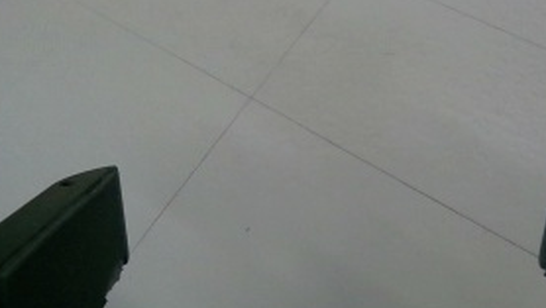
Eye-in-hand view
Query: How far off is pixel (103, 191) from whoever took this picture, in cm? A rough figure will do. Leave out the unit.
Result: 9
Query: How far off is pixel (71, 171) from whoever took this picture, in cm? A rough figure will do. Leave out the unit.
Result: 19
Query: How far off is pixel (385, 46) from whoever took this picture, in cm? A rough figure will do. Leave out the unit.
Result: 20
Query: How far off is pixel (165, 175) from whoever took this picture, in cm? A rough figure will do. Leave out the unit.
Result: 19
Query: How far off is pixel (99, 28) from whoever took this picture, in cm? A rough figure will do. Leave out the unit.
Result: 22
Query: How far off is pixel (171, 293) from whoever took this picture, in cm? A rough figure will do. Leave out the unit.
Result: 17
